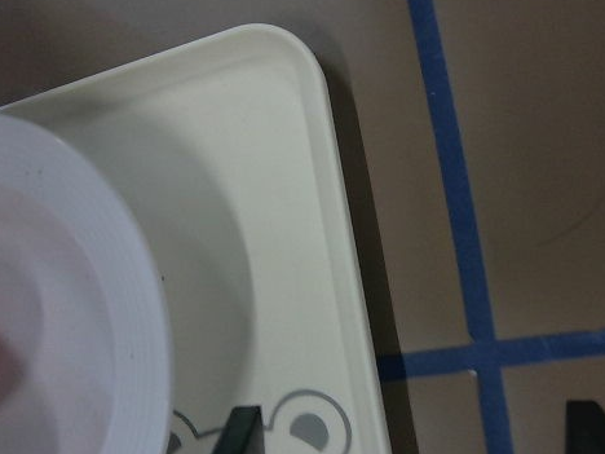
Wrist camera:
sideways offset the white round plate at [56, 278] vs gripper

Left by 15.5 centimetres

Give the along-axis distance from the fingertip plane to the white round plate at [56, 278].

11.7 centimetres

